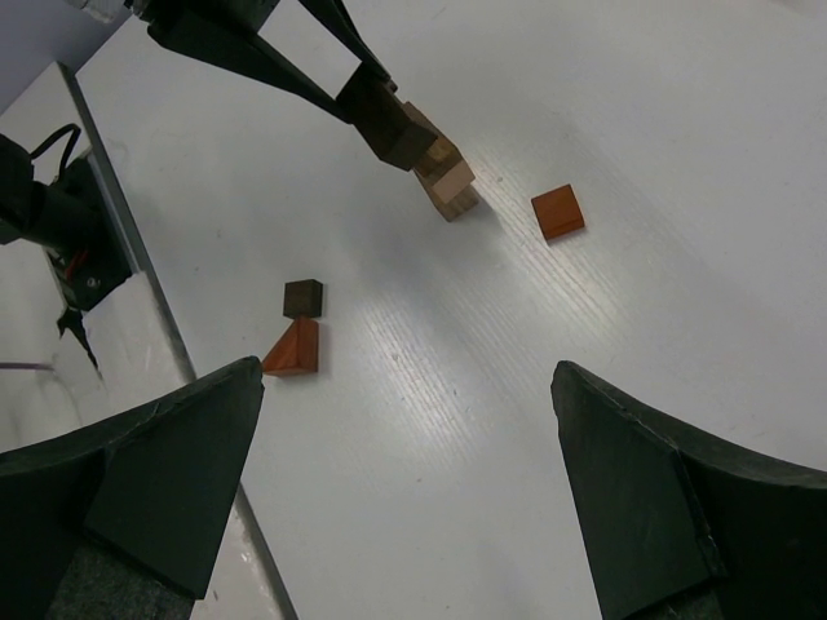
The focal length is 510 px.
Which vertical rule-of-thirds line is the reddish-brown cube at (558, 211) nearer to: right or left?
=> right
If one person said the reddish wedge at (295, 350) is left of the tan block at (447, 184) and another said the tan block at (447, 184) is left of the reddish wedge at (295, 350), which claim would be wrong, the second claim or the first claim?
=> the second claim
Horizontally in the camera view, the space between the tan block at (447, 184) and the dark cube at (304, 299) lies on which side of the dark cube at (304, 299), left or right?
=> right
If you're looking at the reddish-brown cube at (558, 211) in the image and want to look at the dark cube at (304, 299) next, which way do you shift your gaze, left or right?
=> left
If each object's y is its pixel distance from the top edge of the image, which is nearer zero, the dark cube at (304, 299) or the tan block at (447, 184)?
=> the tan block
